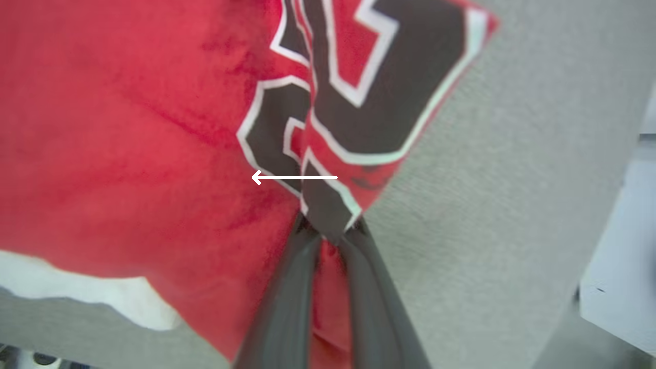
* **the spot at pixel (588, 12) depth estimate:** 16.5 cm
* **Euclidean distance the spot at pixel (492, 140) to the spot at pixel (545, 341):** 19.8 cm
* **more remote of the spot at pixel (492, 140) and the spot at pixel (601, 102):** the spot at pixel (601, 102)
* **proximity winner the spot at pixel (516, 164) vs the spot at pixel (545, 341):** the spot at pixel (516, 164)
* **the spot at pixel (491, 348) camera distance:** 19.2 cm
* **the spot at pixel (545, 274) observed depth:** 19.2 cm
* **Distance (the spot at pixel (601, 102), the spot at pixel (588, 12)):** 6.7 cm
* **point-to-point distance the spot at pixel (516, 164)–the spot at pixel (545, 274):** 10.3 cm
